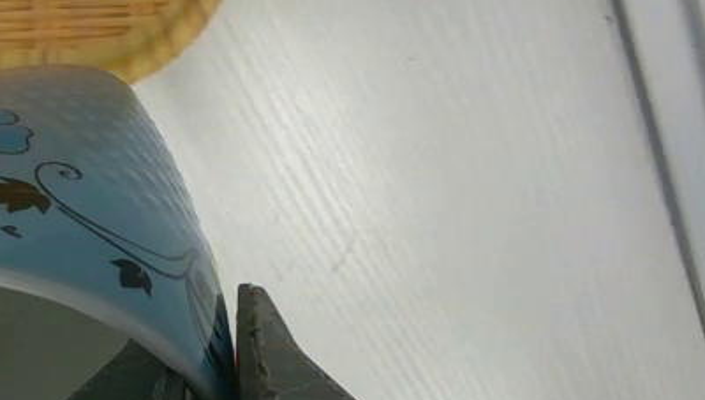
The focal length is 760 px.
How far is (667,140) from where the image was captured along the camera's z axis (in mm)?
362

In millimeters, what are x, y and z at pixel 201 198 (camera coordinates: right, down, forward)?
(-60, -1, 297)

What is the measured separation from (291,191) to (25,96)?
173 mm

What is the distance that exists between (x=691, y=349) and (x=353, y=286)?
0.563 feet

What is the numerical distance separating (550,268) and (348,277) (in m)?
0.091

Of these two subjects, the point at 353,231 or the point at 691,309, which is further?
the point at 691,309

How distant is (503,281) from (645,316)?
7.5 centimetres

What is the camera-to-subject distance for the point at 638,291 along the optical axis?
367 mm

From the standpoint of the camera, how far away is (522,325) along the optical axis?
0.359 metres

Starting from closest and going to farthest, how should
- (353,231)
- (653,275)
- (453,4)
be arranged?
(453,4) < (353,231) < (653,275)

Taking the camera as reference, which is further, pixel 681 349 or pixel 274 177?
pixel 681 349

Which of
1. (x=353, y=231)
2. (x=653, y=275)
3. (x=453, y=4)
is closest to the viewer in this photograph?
(x=453, y=4)

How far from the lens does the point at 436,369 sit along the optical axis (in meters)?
0.356

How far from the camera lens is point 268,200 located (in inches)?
11.99

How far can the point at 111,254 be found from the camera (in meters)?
0.102

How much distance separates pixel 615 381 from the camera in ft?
1.263

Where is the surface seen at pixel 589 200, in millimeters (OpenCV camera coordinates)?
(97, 0, 342)

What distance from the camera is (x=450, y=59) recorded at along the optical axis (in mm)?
303

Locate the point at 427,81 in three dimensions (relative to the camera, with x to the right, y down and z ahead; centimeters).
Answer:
(2.7, -4.5, 30.3)

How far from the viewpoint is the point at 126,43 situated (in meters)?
0.248

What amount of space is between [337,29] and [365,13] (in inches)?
0.46

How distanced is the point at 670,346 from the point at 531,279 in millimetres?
85
